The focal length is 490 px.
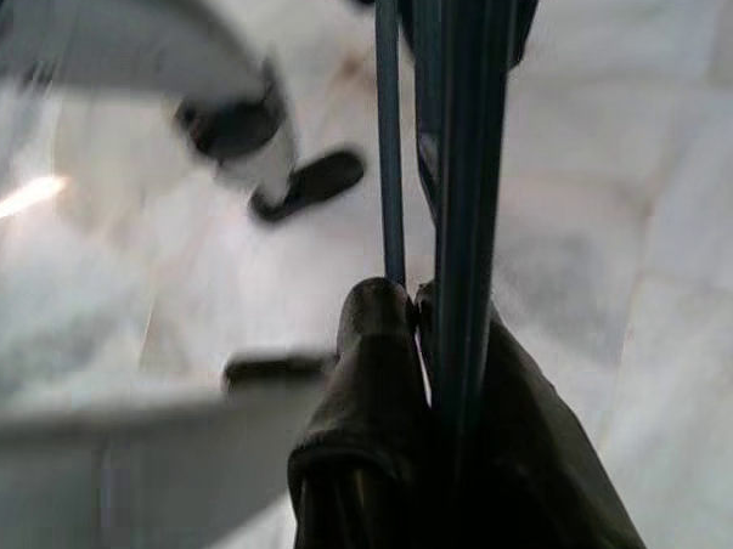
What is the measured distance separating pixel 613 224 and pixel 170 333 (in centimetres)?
67.5

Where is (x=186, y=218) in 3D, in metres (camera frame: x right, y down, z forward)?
(-0.288, -0.090, 0.771)

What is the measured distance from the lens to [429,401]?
6.5 centimetres

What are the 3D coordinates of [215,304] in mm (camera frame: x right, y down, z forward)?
(-233, 46, 747)

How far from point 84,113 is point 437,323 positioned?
3.177 feet

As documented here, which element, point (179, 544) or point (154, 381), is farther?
point (154, 381)

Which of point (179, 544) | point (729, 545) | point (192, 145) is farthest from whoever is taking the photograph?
point (729, 545)

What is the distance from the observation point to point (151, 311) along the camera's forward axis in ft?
2.520

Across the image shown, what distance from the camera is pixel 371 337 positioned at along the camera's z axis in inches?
2.90

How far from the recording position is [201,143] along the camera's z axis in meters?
0.392

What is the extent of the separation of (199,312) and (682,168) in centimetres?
72.8

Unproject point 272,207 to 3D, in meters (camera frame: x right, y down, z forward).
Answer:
(-0.137, -0.098, 0.705)

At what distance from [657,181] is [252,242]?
1.926ft

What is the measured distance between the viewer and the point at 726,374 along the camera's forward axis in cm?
62.4

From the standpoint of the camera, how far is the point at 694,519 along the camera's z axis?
616mm

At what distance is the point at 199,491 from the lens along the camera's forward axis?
0.679 feet

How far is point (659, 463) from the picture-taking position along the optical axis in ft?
2.064

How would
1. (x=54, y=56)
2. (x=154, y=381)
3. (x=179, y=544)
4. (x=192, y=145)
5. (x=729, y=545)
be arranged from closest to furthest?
1. (x=179, y=544)
2. (x=54, y=56)
3. (x=192, y=145)
4. (x=729, y=545)
5. (x=154, y=381)

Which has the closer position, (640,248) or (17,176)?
(640,248)

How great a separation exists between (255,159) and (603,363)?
0.522 meters

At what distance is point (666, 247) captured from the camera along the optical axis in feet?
2.142

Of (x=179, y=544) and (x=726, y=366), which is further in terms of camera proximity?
(x=726, y=366)

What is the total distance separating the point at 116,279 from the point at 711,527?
36.08 inches
